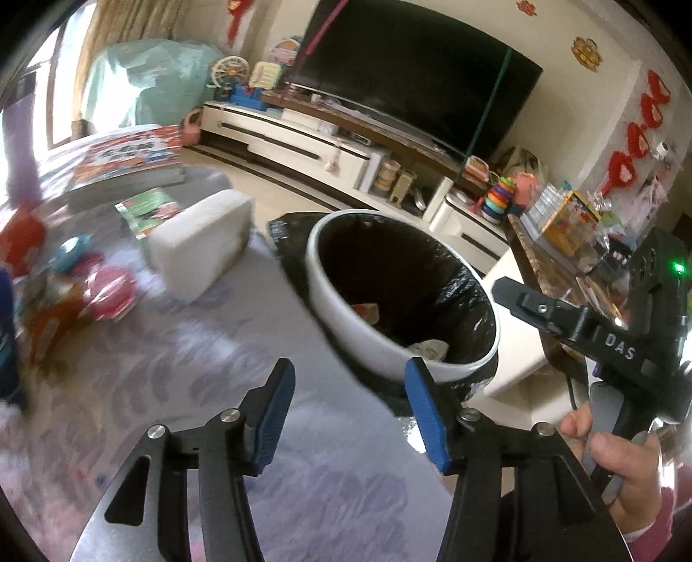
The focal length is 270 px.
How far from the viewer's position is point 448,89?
0.91 m

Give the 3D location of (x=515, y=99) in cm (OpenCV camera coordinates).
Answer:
(76.8, -91.8, 80.1)

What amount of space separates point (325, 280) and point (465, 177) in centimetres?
115.1

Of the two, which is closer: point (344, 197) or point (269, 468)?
point (269, 468)

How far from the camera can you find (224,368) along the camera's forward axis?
0.14 metres

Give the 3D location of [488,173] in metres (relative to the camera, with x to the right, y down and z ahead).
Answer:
(0.670, -0.596, 1.065)

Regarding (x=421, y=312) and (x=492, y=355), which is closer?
(x=492, y=355)

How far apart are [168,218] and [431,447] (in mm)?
224

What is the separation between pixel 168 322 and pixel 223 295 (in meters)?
0.04

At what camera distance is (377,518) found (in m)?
0.11

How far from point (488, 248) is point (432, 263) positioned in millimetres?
1027

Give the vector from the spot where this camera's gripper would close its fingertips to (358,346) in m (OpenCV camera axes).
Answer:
(0.006, -0.002, 0.045)

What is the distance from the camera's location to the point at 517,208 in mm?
1044

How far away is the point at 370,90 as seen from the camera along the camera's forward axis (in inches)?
41.48

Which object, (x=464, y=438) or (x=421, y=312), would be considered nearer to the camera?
(x=464, y=438)

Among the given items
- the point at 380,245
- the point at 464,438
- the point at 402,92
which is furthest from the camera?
the point at 402,92

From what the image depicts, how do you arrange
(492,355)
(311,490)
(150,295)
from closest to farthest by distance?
(311,490) < (150,295) < (492,355)

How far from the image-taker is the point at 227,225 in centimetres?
16.4

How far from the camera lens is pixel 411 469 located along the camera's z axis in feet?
0.46

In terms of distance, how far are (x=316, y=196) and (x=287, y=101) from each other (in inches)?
21.57

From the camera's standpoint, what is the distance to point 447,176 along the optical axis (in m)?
1.07

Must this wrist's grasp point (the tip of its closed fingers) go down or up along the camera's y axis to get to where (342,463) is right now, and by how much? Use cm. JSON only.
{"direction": "down", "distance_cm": 6.1}

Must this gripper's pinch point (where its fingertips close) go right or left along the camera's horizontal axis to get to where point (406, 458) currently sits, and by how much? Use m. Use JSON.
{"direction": "right", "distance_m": 0.036}

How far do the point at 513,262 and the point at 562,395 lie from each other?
50.9 cm

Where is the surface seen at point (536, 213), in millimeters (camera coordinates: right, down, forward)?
(682, -303, 770)

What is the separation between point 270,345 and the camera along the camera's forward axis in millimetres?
165

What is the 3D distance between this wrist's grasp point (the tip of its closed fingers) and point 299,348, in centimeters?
5.1
